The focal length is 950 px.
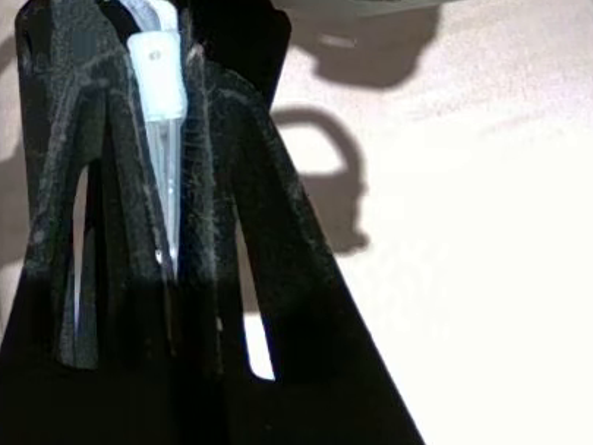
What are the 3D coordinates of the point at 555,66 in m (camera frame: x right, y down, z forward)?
(0.082, -0.053, 0.332)

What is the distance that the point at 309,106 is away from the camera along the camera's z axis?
312 millimetres

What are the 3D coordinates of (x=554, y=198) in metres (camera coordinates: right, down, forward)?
(0.076, -0.009, 0.316)

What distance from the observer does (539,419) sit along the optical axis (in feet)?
0.959

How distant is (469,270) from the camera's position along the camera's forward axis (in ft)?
0.995

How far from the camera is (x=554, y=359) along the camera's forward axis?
299mm

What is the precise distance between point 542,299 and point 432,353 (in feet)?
0.124

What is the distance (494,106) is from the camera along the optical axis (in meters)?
0.323

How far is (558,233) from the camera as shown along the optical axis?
0.312 metres

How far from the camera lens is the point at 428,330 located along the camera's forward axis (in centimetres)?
29.5

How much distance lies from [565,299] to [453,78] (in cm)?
7.7

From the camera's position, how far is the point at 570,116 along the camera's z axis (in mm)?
326

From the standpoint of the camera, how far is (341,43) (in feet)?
1.055

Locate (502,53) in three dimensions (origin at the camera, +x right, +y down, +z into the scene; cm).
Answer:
(6.6, -5.7, 33.0)
